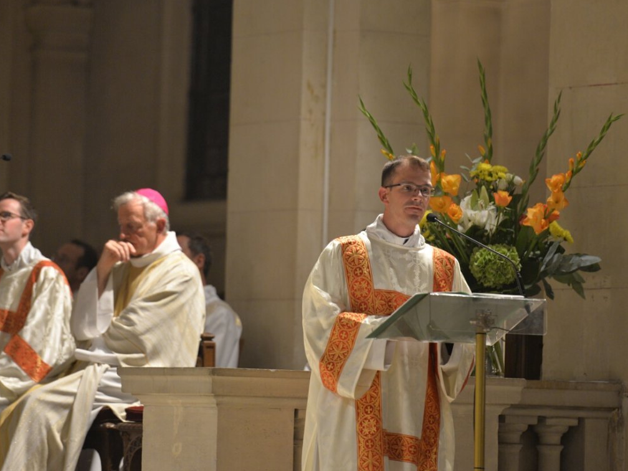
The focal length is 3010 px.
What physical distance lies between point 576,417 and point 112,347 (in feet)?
10.0

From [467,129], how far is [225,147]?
24.7 feet

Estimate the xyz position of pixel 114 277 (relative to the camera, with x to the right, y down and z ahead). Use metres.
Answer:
(-1.14, 0.24, 17.21)

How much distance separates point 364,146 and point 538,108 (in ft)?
8.66

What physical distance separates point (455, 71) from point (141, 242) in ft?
18.3

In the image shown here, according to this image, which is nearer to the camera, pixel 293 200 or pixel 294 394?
pixel 294 394

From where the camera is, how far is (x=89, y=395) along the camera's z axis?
15982mm

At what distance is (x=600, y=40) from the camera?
49.1 ft

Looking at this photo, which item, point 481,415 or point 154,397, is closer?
point 481,415

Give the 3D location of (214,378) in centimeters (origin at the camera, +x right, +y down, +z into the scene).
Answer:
(-40, 58, 1217)

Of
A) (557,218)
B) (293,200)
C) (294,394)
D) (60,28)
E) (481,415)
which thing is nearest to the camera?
(481,415)

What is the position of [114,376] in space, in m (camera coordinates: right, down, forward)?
(-1.08, 0.76, 16.25)

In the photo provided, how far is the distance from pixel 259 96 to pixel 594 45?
456 cm

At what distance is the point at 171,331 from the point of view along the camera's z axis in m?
16.2

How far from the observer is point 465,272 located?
14185 mm

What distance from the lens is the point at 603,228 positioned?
14823 millimetres

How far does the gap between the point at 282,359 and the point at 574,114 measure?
13.3 feet

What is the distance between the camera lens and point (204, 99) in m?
29.6

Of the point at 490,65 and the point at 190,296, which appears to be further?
the point at 490,65

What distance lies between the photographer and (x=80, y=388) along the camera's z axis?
15990 millimetres

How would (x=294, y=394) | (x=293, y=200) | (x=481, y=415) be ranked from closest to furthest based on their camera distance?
(x=481, y=415)
(x=294, y=394)
(x=293, y=200)

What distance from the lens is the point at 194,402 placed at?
40.6 ft

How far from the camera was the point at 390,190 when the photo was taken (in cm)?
1185
